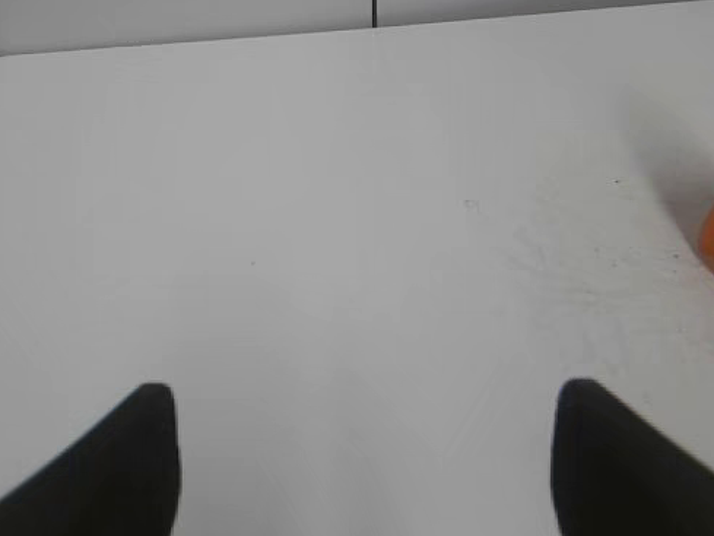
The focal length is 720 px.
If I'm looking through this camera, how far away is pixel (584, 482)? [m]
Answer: 0.109 metres
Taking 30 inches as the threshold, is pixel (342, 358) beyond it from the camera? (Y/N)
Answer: N
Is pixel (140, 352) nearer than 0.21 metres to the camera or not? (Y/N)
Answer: N
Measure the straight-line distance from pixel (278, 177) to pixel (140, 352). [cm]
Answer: 18.0 centimetres
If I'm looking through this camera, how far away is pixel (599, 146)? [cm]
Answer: 57.7 centimetres
